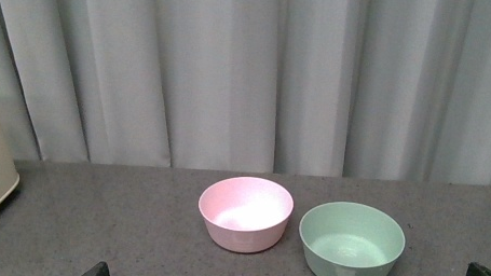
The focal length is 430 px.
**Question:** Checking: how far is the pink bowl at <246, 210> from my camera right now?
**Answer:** 59.7 cm

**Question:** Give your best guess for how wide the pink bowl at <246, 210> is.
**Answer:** 11.2 cm

